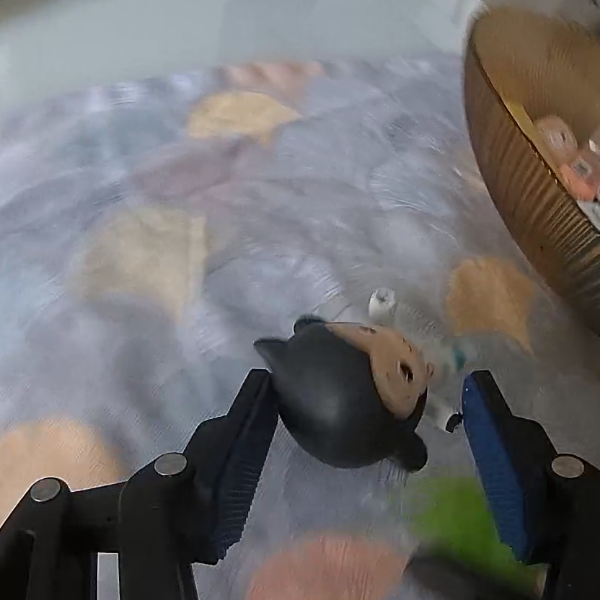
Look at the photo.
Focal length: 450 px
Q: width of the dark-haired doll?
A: 3.8 cm
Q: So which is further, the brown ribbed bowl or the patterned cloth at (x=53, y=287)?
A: the brown ribbed bowl
